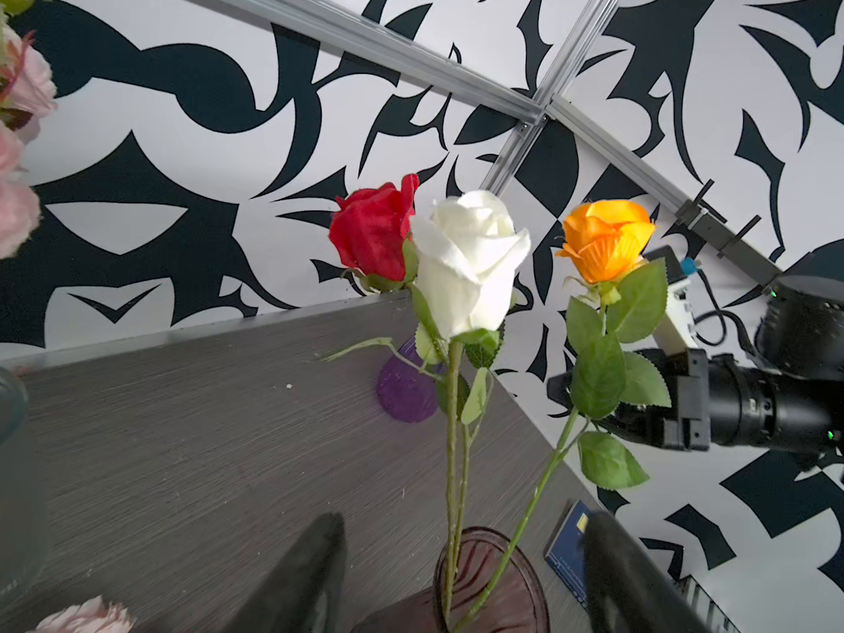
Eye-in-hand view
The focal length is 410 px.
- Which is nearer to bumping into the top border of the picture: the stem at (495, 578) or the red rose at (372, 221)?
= the red rose
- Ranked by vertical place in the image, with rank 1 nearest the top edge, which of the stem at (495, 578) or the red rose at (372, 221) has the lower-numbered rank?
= the red rose
